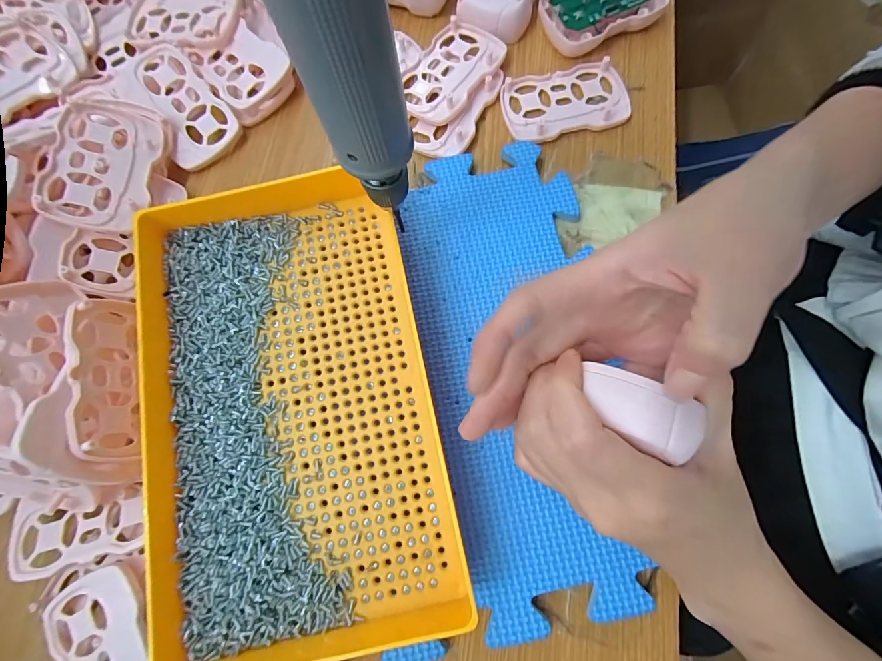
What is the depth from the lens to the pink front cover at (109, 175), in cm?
26.2
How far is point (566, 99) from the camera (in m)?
0.29
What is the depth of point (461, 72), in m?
0.29
